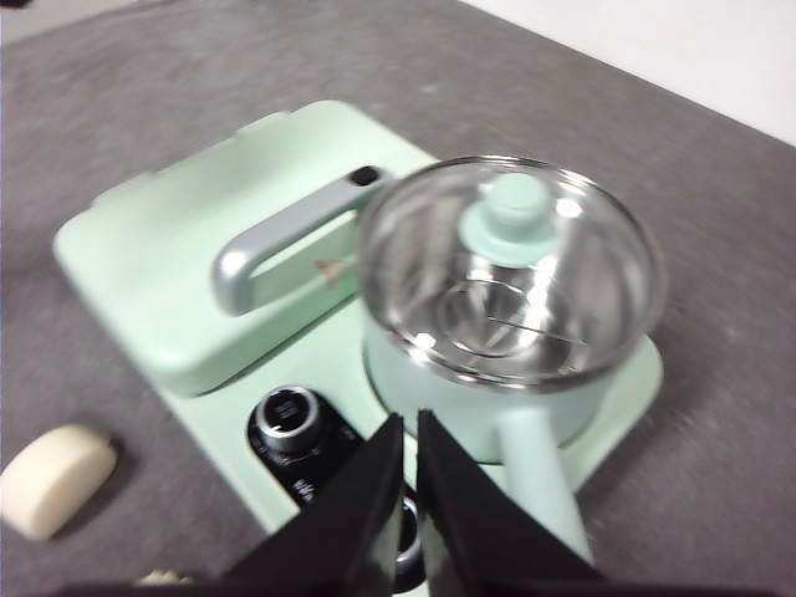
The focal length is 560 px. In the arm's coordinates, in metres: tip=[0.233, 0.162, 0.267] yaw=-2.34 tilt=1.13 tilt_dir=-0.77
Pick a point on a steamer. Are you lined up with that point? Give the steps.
Steamer: pixel (510, 280)
Going straight down, the gripper lands: below the image
Gap right in the image ≈ 0.056 m
Gap up in the image ≈ 0.153 m
Image right, in the arm's axes = (cos(yaw), sin(yaw)) = (cos(-2.34), sin(-2.34)) = (-0.696, -0.718)
Image up, in the arm's axes = (-sin(yaw), cos(yaw)) = (0.718, -0.696)
Move = gap right * image right + gap up * image up = 0.056 * (-0.696, -0.718) + 0.153 * (0.718, -0.696) = (0.071, -0.147) m
Target = tip + move = (0.233, 0.162) + (0.071, -0.147) = (0.304, 0.015) m
Length of the move = sqrt(0.071^2 + (-0.147)^2) = 0.163 m
Lined up (within 0.02 m)? 0.163 >= 0.02, so no
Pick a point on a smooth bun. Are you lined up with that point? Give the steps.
Smooth bun: pixel (56, 478)
Going straight down, the gripper lands: below the image
Gap right in the image ≈ -0.201 m
Gap up in the image ≈ 0.084 m
Image right, in the arm's axes = (cos(yaw), sin(yaw)) = (cos(-2.34), sin(-2.34)) = (-0.696, -0.718)
Image up, in the arm's axes = (-sin(yaw), cos(yaw)) = (0.718, -0.696)
Move = gap right * image right + gap up * image up = -0.201 * (-0.696, -0.718) + 0.084 * (0.718, -0.696) = (0.200, 0.086) m
Target = tip + move = (0.233, 0.162) + (0.200, 0.086) = (0.433, 0.248) m
Length of the move = sqrt(0.200^2 + 0.086^2) = 0.218 m
Lined up (within 0.02 m)? 0.218 >= 0.02, so no
